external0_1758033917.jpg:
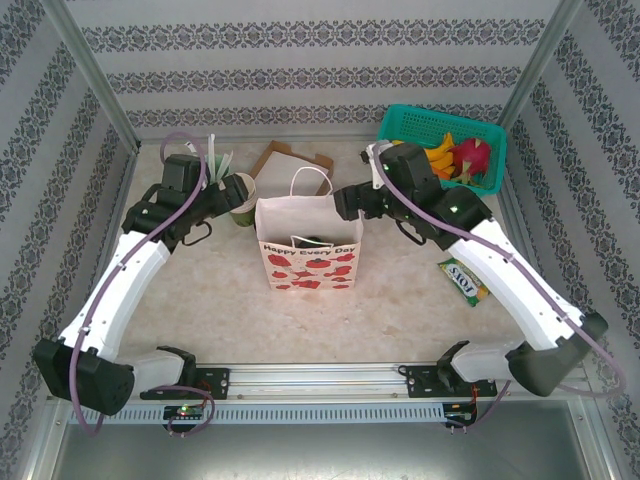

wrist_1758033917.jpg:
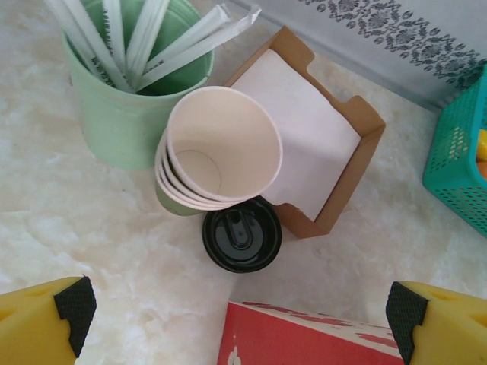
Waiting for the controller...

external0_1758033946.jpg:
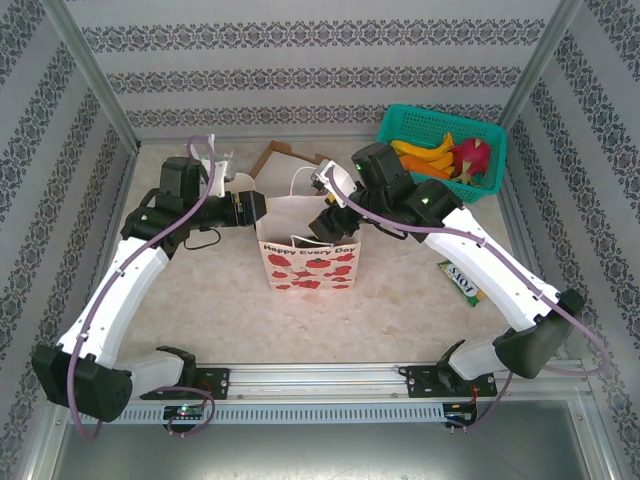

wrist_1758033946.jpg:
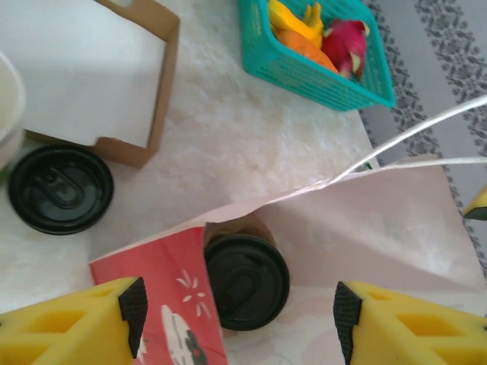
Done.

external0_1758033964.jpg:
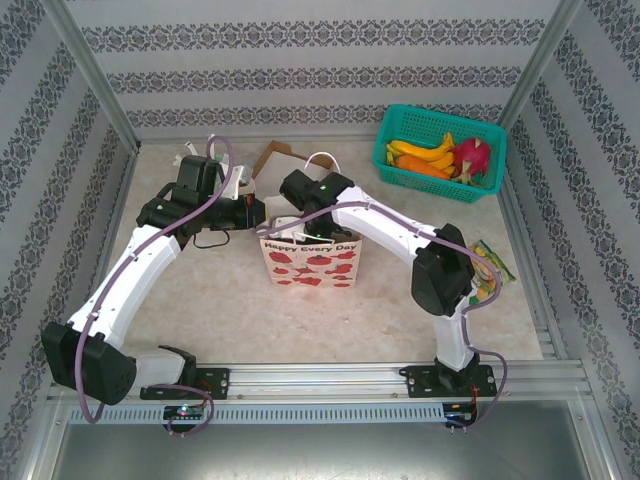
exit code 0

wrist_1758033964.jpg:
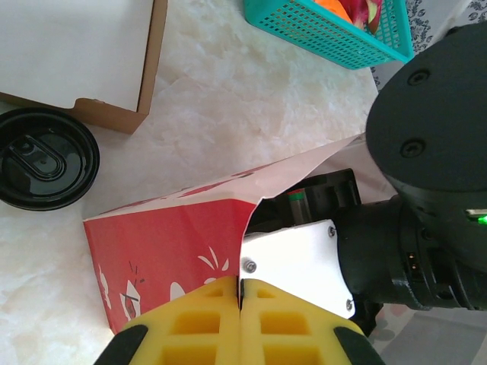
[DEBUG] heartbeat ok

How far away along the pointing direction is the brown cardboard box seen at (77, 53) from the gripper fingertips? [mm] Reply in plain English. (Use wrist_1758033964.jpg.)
Approx. 263 millimetres.
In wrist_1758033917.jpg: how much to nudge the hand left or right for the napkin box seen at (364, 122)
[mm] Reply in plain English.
It comes to 186 millimetres right.
